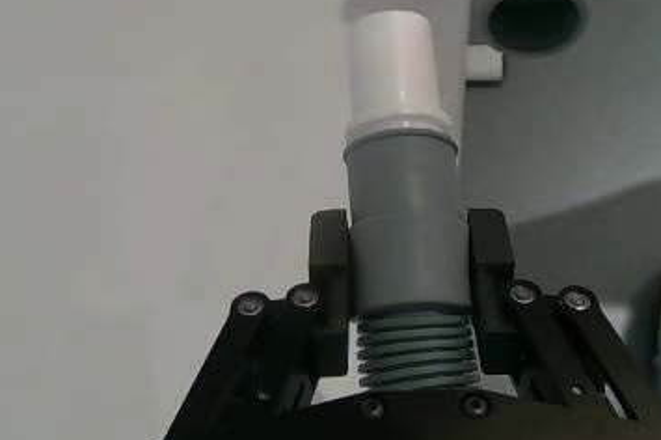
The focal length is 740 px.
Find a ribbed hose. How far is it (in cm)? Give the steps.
Location: (410, 351)
Opposite edges: (360, 350), (473, 350)
Apparent size = 473 - 360 = 113 px
True size ≈ 2.4 cm
Depth = focal length × true size / apparent size = 740 × 2.4 / 113 = 15.7 cm
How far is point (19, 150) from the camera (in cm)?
29.6
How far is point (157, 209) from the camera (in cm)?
28.4
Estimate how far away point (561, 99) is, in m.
1.109
